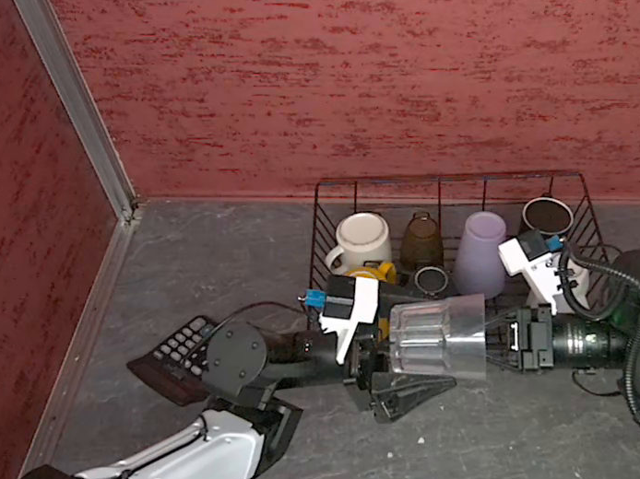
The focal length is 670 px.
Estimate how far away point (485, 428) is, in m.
0.957
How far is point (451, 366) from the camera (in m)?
0.644
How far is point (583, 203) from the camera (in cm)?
110.0
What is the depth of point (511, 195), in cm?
126.1
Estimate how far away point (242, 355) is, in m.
0.591
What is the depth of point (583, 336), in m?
0.651
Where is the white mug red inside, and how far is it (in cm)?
(361, 239), 104.6 cm
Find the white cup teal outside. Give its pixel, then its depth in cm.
(432, 278), 95.6 cm
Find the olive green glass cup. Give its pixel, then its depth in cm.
(421, 240), 105.4 cm
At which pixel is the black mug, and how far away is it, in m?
(552, 215), 1.064 m
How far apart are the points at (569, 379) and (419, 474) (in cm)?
32.7
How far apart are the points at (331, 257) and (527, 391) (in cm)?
36.5
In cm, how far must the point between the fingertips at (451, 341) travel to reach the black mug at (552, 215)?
47.4
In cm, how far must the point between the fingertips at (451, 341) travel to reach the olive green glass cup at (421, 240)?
41.5
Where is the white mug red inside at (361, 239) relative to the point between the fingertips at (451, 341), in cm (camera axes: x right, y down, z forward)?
-11.9, -11.7, 39.0
